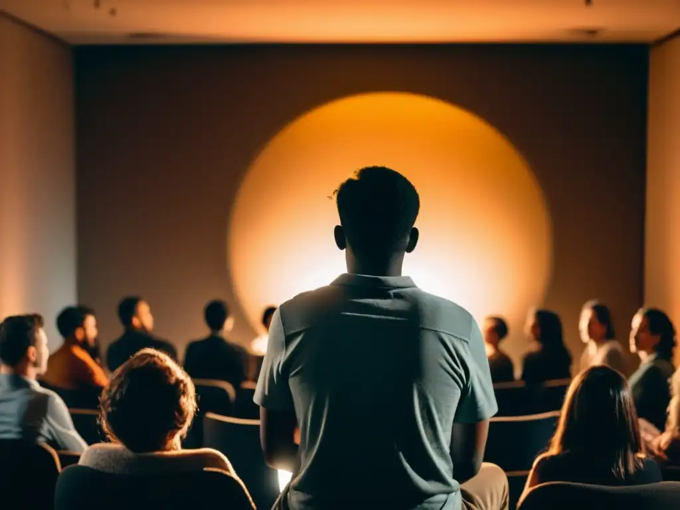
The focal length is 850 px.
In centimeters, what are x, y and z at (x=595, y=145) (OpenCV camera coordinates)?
(222, -95, 734)

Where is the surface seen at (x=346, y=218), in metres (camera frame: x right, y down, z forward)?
(0.01, -0.06, 1.42)

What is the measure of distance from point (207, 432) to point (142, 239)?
15.2ft

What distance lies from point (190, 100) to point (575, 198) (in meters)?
3.46

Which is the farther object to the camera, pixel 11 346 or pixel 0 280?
pixel 0 280

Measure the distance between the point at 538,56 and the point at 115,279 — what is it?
4168mm

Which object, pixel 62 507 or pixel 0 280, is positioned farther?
pixel 0 280

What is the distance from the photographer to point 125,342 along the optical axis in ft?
16.0

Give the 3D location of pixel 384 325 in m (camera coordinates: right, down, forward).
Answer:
(0.07, 0.11, 1.36)

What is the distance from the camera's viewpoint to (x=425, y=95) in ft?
23.9

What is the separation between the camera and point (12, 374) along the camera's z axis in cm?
306

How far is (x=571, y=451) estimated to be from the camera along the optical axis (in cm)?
221

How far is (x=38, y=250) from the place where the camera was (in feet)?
21.9

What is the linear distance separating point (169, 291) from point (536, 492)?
19.7 feet

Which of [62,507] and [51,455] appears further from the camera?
[51,455]

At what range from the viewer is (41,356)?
128 inches

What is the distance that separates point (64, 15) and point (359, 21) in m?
2.17

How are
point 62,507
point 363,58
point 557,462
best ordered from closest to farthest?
point 62,507
point 557,462
point 363,58

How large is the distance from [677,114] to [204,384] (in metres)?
4.49

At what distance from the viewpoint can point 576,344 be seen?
24.1ft

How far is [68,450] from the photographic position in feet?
9.59

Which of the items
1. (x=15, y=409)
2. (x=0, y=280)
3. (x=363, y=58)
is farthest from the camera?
(x=363, y=58)

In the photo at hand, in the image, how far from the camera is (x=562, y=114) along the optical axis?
7312 millimetres
